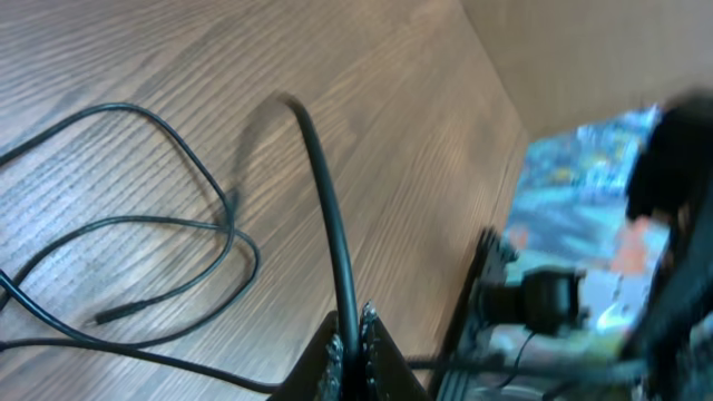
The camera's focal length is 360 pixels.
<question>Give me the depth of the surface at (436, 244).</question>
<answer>Around 0.546 meters.</answer>
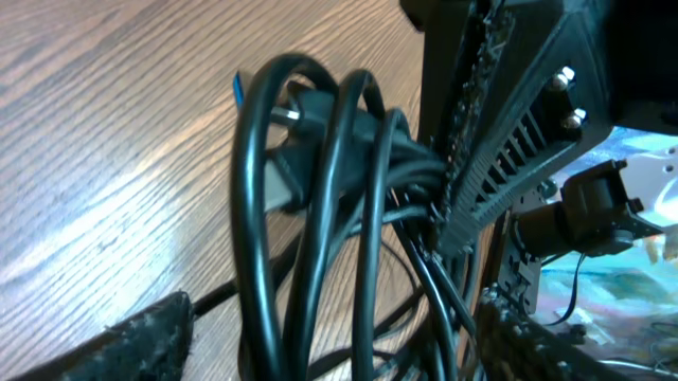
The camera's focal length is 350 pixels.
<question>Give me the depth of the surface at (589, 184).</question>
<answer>Around 0.359 meters.</answer>
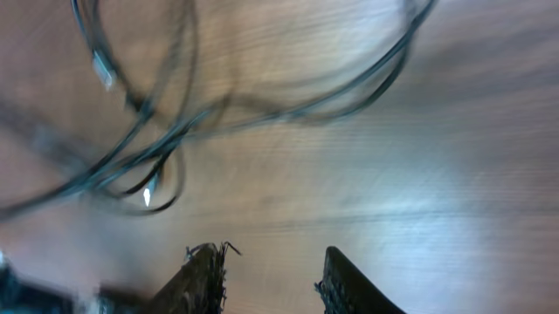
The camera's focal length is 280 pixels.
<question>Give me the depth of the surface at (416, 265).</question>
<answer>Around 0.240 meters.</answer>
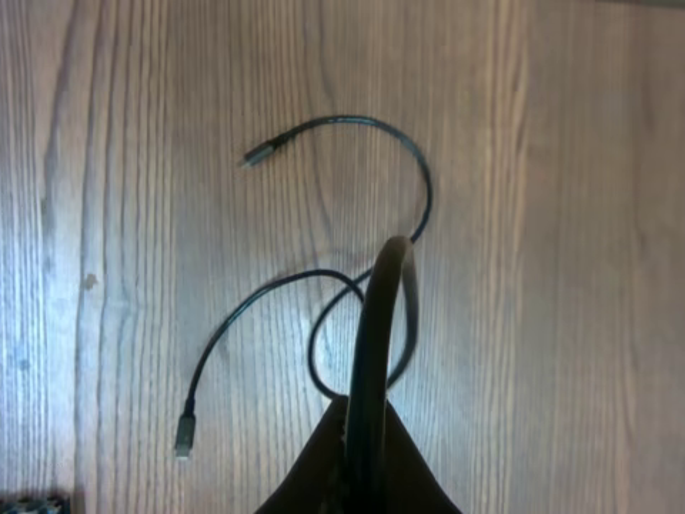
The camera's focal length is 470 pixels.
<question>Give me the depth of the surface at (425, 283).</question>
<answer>Around 0.388 meters.</answer>
